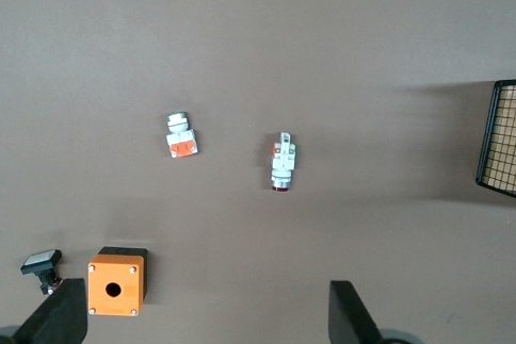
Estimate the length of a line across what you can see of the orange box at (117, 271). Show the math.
Real span ~ 9.7 cm
Edge pixels: (116, 314), (118, 247)
Span in pixels = sqrt((118 - 116)**2 + (314 - 247)**2) = 67 px
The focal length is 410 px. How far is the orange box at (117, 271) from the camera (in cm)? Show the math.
Distance from the camera = focal length * real span / span in pixels = 410 * 9.7 / 67 = 59.4 cm
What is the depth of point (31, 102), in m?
0.605
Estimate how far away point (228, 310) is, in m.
0.652
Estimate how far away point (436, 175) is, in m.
0.624
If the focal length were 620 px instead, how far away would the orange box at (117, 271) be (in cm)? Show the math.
Distance from the camera = focal length * real span / span in pixels = 620 * 9.7 / 67 = 89.8 cm
